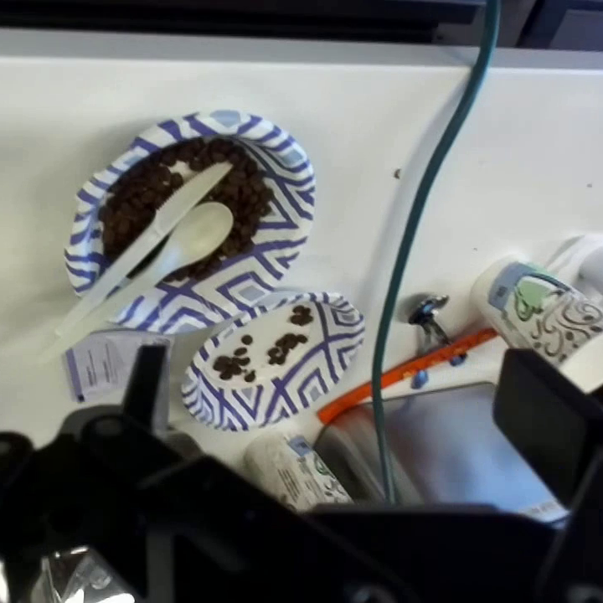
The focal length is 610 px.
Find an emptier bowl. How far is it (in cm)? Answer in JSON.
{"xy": [295, 381], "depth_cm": 52.0}
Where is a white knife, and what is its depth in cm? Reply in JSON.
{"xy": [176, 204], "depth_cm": 35.3}
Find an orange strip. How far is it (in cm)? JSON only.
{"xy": [404, 372], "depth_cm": 59.1}
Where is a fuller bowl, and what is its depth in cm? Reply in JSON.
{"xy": [218, 288], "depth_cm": 40.3}
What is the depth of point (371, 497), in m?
0.57
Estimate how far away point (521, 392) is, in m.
0.15
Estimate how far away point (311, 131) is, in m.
0.38
